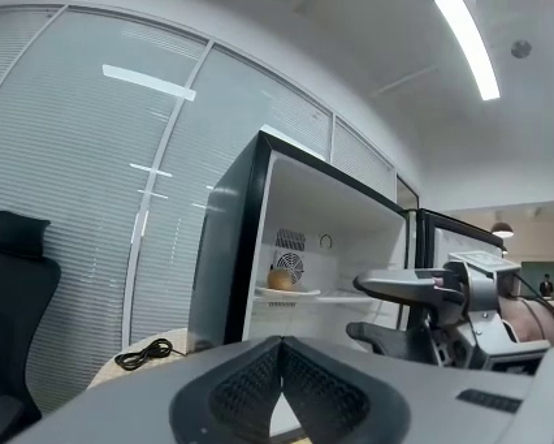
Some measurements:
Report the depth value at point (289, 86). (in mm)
About 1397 mm from the camera.

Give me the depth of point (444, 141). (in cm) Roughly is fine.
Point (444, 141) sits about 260 cm away.

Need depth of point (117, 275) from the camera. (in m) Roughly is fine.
Roughly 0.70 m from the viewpoint.

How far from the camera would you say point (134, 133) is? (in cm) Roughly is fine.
I'd estimate 81 cm.

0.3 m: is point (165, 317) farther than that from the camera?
yes

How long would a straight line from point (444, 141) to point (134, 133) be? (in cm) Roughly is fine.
Just about 398 cm.

